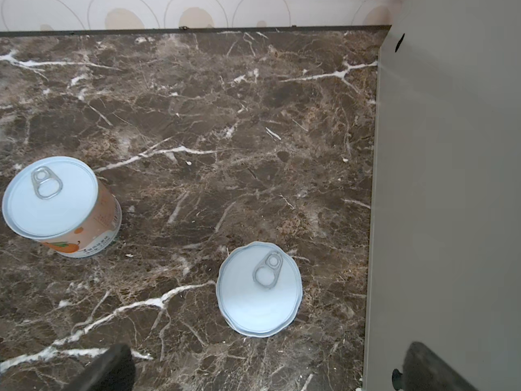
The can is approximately 7cm in width.
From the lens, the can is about 23cm away.
